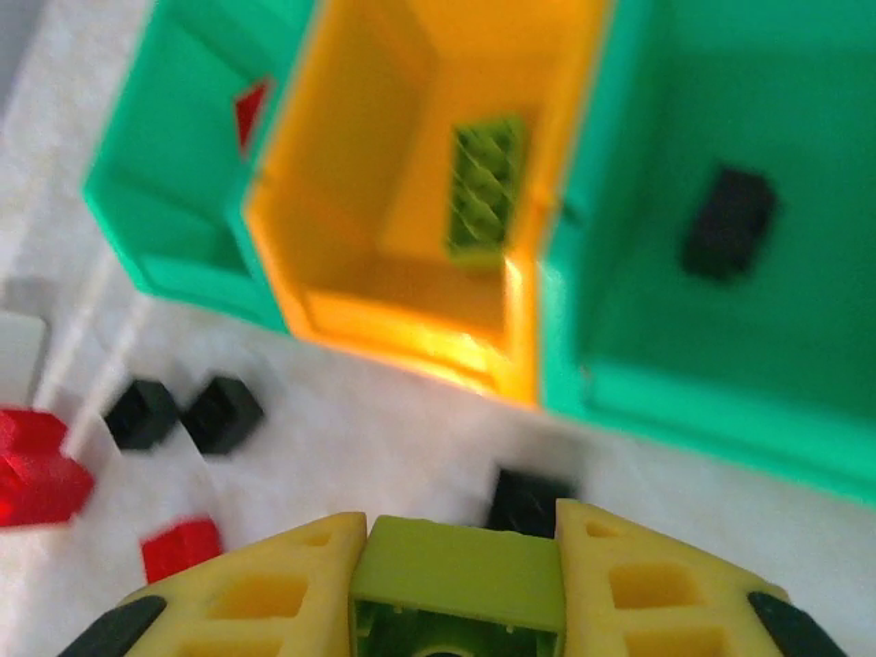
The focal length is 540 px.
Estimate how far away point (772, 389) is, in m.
0.19
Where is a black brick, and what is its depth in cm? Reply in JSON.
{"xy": [726, 221], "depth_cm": 18.2}
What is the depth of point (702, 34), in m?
0.22
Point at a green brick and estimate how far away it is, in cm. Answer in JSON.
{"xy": [486, 185], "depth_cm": 23.6}
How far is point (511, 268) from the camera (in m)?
0.17
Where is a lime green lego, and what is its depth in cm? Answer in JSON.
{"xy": [459, 567], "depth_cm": 7.8}
